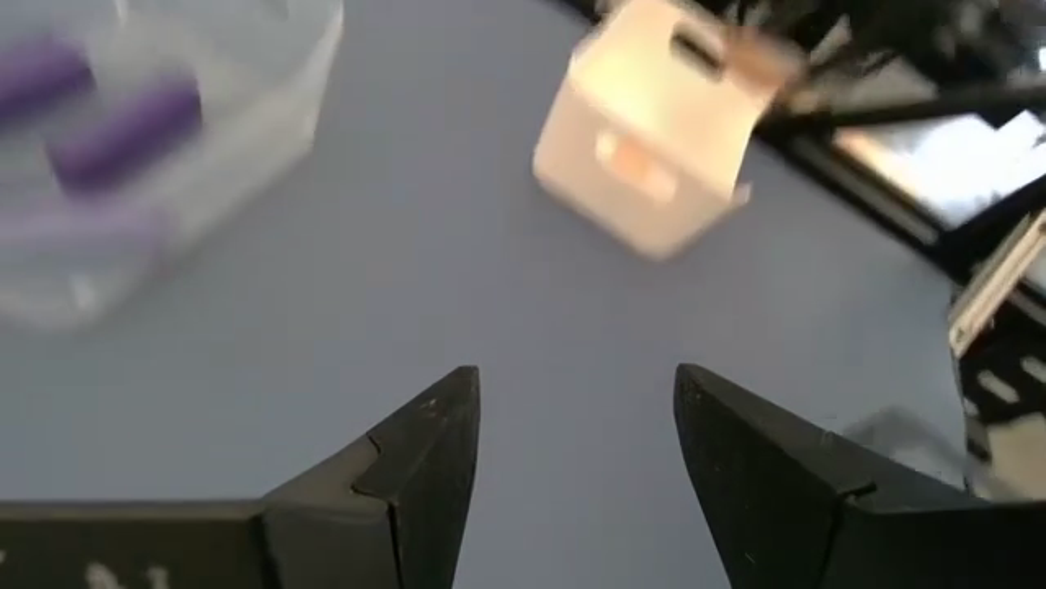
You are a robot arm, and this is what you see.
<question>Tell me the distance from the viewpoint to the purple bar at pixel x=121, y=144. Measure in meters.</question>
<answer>0.243</answer>
